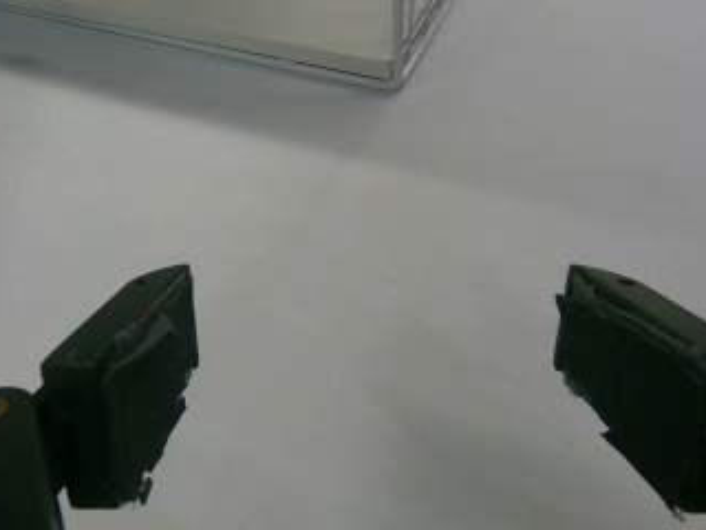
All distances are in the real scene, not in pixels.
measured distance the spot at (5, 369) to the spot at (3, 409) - 5.1 inches
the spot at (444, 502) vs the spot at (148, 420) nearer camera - the spot at (148, 420)
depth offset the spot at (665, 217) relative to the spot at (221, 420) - 1.2 inches
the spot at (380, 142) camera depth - 8.3 inches
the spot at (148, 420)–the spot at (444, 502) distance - 3.7 inches
